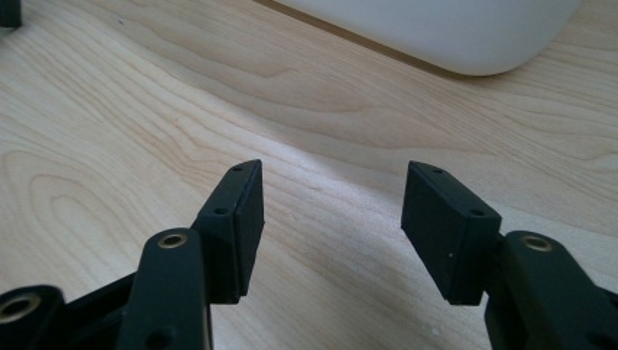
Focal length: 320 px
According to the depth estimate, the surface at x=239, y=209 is 7.6 centimetres from the camera.
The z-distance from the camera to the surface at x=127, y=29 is 21.5 centimetres.
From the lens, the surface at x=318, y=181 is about 14.3 centimetres away.
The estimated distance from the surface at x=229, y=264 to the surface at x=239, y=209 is 1.3 centimetres.
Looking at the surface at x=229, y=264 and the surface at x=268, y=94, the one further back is the surface at x=268, y=94.
